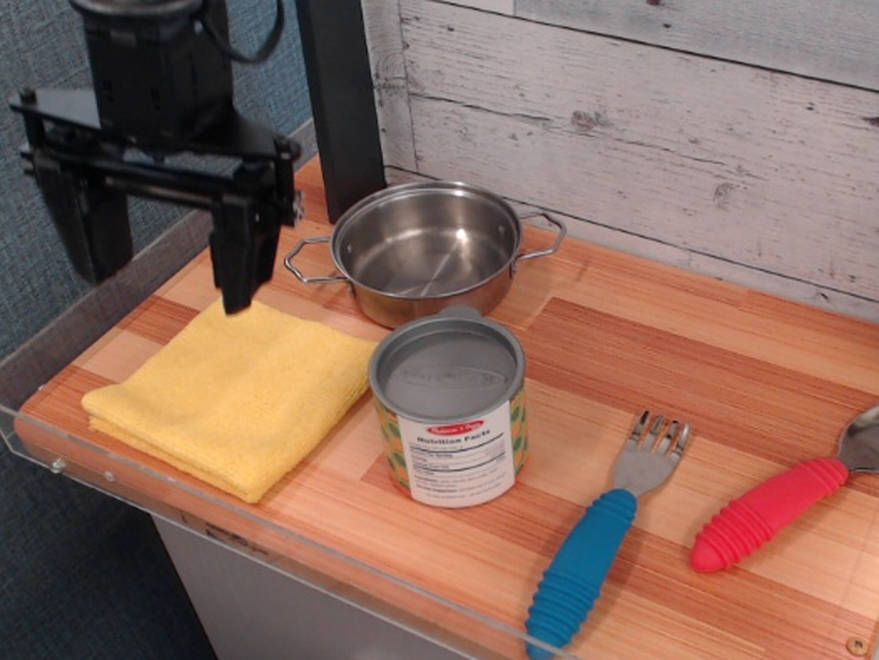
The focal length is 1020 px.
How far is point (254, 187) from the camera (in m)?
0.35
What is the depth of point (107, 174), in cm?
35.7
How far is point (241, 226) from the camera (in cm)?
34.8
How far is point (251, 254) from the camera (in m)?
0.36
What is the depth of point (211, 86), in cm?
35.1
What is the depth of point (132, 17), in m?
0.30
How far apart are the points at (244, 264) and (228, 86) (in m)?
0.07
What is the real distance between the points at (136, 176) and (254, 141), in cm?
4.7
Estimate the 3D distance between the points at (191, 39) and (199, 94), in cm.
1.9
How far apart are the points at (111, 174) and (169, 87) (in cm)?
4.9
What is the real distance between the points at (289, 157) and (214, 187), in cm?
3.3
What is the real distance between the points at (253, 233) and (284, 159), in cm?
2.9
